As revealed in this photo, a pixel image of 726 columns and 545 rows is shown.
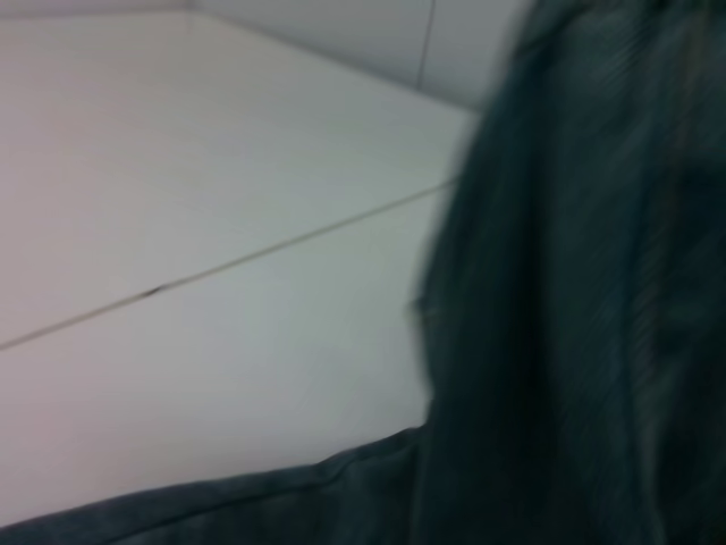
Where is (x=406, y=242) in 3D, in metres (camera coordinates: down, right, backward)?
(-0.022, 0.035, -0.467)

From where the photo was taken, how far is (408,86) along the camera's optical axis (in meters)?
0.826

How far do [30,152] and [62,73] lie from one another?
0.668ft

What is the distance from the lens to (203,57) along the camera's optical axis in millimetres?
797

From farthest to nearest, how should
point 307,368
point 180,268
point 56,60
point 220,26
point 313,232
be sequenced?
point 220,26
point 56,60
point 313,232
point 180,268
point 307,368

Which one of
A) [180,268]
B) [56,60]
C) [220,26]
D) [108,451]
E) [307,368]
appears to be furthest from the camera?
[220,26]

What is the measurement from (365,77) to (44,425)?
2.051 ft

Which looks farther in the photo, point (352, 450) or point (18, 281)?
point (18, 281)

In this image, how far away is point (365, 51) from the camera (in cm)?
84.8

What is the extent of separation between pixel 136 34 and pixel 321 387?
67.0 centimetres

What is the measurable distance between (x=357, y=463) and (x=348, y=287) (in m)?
0.151

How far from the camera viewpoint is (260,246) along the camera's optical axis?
1.428 feet

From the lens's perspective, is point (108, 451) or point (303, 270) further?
point (303, 270)

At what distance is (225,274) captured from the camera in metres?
0.402

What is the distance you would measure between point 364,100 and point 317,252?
0.346 metres

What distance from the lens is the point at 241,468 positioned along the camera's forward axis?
278 millimetres

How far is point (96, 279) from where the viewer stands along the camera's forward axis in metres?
0.379

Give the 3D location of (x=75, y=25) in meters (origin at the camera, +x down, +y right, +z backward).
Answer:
(-0.301, -0.338, -0.843)

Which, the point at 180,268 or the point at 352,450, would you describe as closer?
the point at 352,450

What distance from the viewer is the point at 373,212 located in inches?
19.72

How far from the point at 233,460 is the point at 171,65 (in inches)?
22.82

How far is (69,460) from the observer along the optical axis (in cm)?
27.0

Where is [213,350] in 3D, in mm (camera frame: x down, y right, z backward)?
(37, -70, -340)
